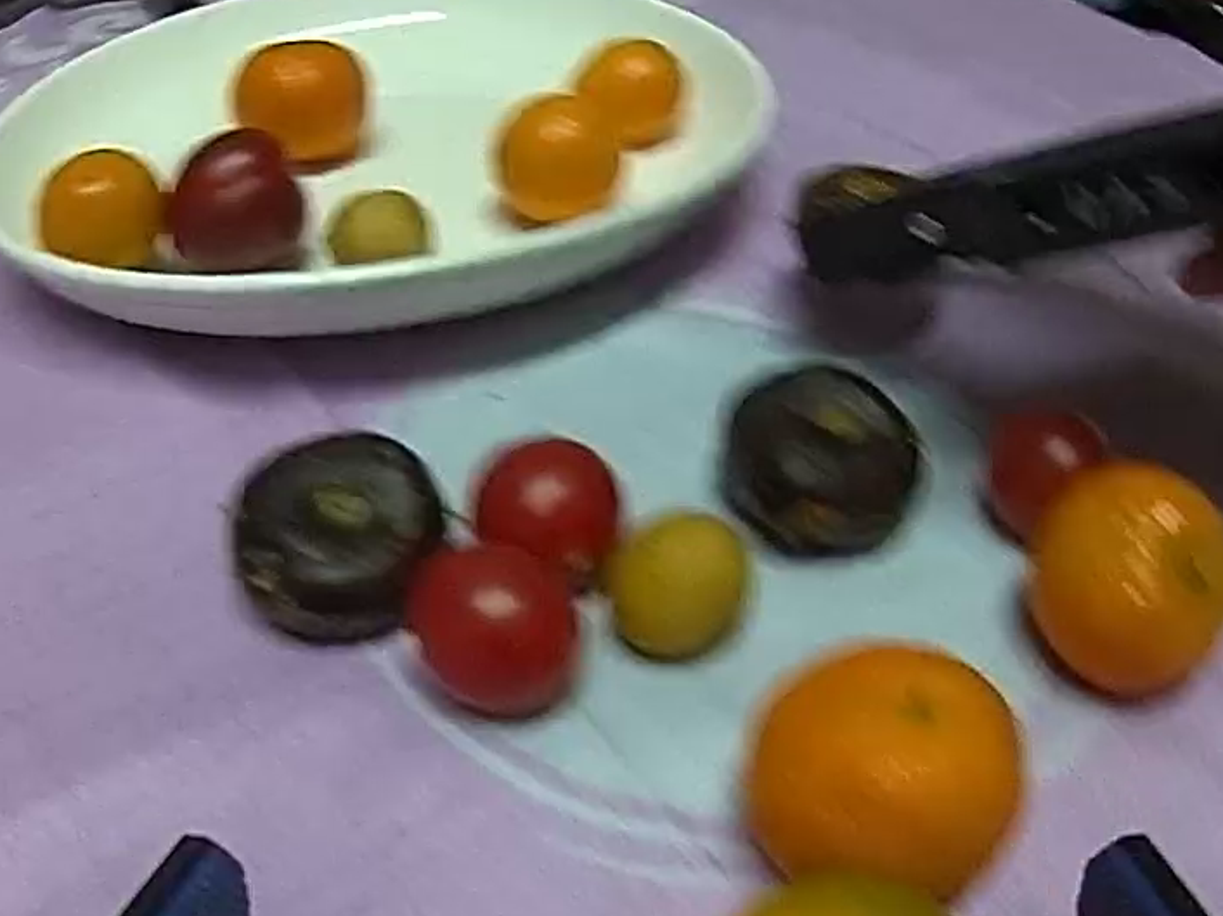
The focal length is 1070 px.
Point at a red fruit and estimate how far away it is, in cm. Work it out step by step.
Position in the image: (550, 496)
Opposite edges: (487, 468), (617, 535)
Size in pixels = sqrt((617 - 487)**2 + (535 - 468)**2) = 146 px
Actual size ~ 2.7 cm
Distance from the camera = focal length * actual size / size in pixels = 1070 * 2.7 / 146 = 19.8 cm
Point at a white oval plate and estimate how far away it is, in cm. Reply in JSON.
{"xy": [452, 49], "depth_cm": 37.9}
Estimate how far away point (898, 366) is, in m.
0.26
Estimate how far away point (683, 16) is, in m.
0.35
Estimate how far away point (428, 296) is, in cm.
22.6
